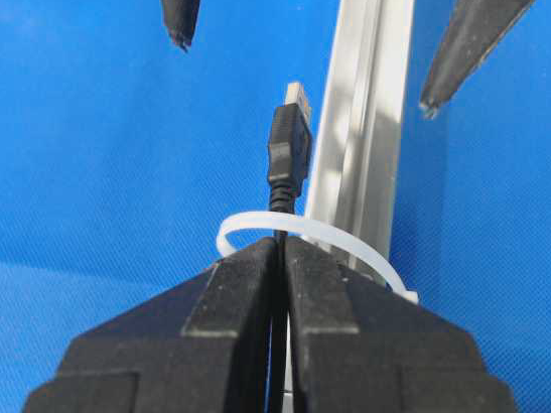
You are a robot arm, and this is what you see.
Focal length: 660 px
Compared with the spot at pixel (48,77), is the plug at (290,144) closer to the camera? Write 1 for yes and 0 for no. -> 1
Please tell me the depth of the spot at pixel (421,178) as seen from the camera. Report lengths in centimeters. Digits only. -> 26
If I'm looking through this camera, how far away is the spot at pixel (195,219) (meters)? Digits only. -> 0.25
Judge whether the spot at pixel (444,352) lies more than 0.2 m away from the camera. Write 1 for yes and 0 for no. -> 0
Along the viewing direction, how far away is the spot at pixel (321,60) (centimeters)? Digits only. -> 28
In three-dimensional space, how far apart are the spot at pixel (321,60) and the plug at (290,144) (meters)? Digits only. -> 0.12
